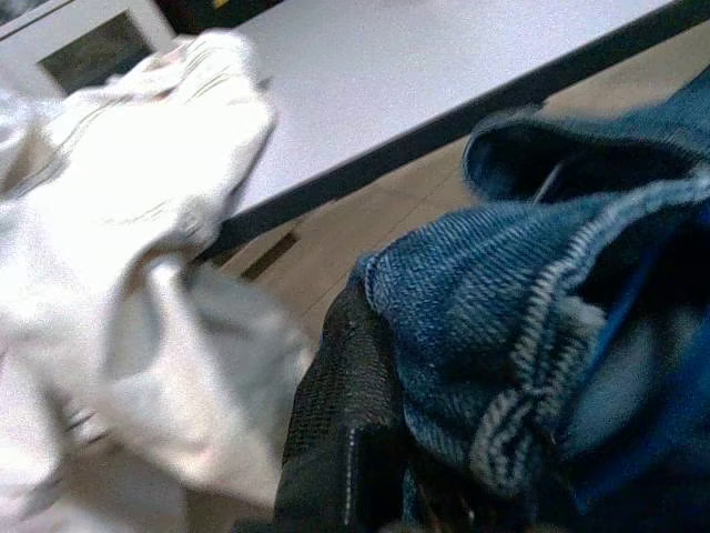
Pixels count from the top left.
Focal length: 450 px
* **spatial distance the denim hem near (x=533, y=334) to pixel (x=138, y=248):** 175 mm
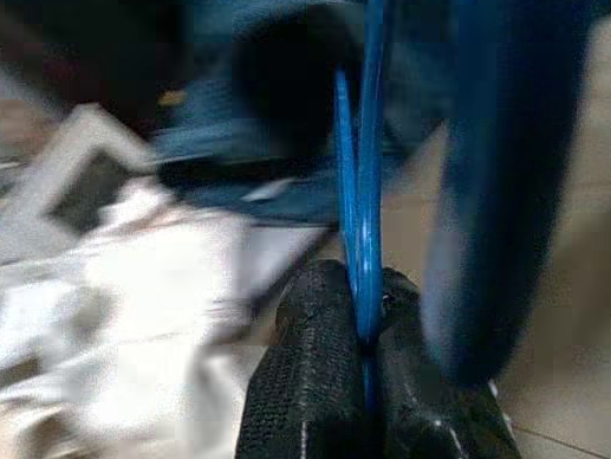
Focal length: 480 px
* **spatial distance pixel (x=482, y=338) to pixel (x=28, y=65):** 988 mm
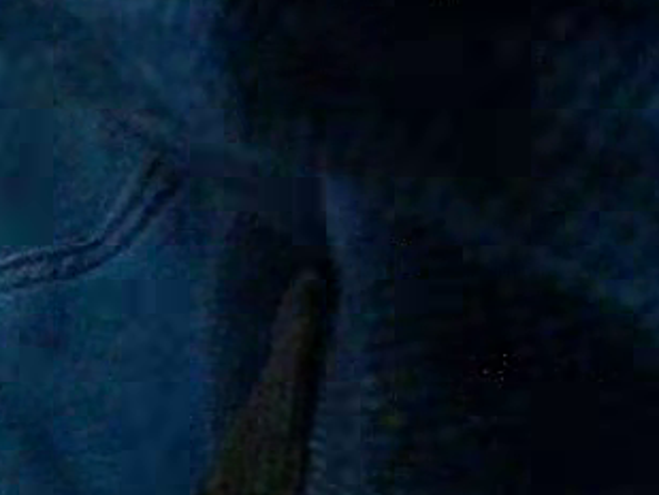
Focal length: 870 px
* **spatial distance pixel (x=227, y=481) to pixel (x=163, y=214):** 53 mm
